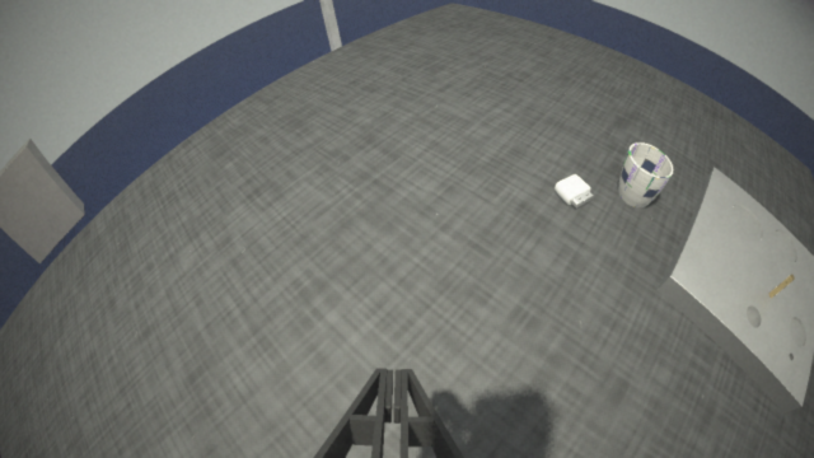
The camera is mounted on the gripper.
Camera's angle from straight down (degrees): 37 degrees
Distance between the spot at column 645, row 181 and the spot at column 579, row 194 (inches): 2.5 in
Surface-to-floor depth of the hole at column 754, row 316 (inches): 0.4 in
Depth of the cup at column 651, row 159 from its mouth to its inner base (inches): 1.6 in
